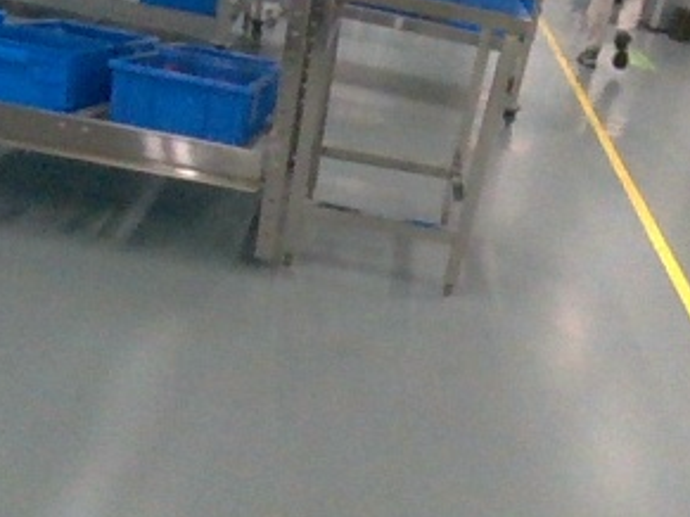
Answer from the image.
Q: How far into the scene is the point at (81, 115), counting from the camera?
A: 2.45 metres from the camera.
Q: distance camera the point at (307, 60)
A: Somewhere near 2.47 metres.
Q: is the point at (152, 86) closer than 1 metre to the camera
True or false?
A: False.
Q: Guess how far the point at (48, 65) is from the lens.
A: It's about 2.46 metres away.
